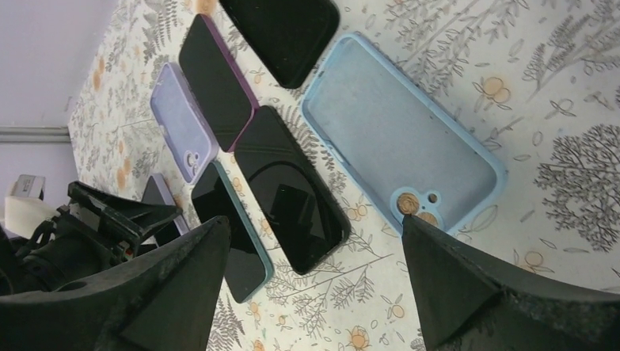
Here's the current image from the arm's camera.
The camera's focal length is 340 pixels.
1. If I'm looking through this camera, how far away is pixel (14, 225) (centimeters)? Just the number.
37.8
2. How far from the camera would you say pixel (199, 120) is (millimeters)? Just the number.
387
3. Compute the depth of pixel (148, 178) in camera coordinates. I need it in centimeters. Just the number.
51.3
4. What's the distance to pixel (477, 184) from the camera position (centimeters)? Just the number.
19.4
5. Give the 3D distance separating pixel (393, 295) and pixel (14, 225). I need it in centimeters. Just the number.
40.9
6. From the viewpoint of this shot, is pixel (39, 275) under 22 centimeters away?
No
